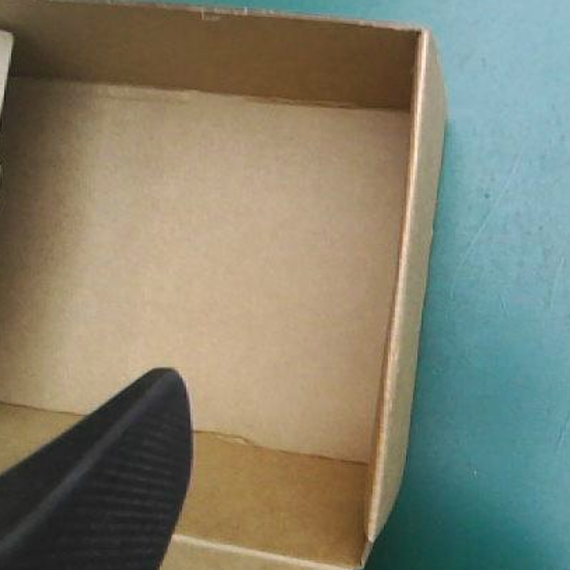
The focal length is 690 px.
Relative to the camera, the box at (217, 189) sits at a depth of 36 cm.
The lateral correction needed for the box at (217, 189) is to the left.
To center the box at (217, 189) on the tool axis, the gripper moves 9 cm left and 3 cm down.
